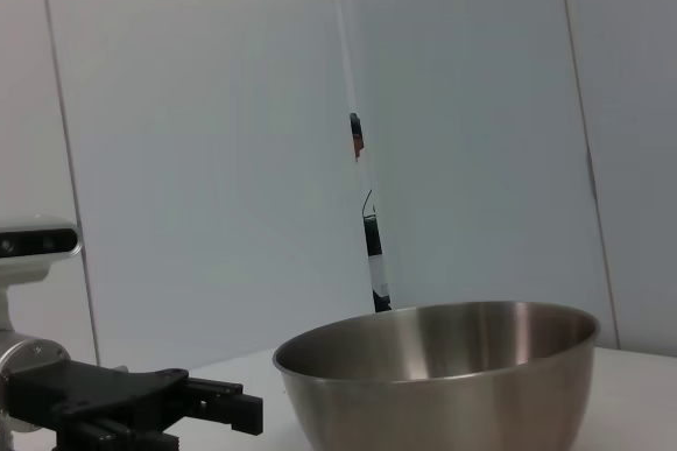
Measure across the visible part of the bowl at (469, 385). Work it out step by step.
Real span ≈ 18.2 cm
Opposite edges: (286, 385), (589, 385)
Span in pixels = 589 − 286 = 303 px
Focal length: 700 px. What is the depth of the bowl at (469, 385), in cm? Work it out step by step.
Distance = focal length × real span ÷ span in pixels = 700 × 18.2 ÷ 303 = 42.0 cm
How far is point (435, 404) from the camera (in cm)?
38.7
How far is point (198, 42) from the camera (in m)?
0.931
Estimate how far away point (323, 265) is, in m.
1.017
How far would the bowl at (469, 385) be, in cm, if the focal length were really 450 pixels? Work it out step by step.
Distance = focal length × real span ÷ span in pixels = 450 × 18.2 ÷ 303 = 27.0 cm
